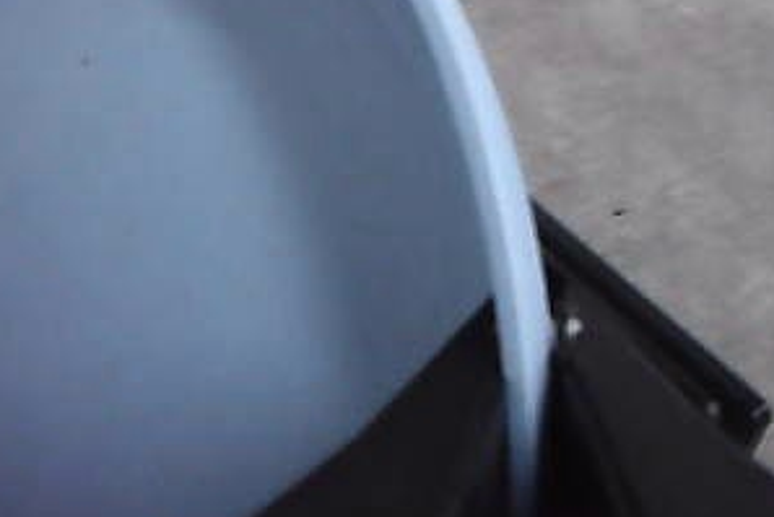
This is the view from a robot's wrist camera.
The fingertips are twenty centimetres off the table.
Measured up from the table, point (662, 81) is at zero centimetres.
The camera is twenty-nine centimetres above the table.
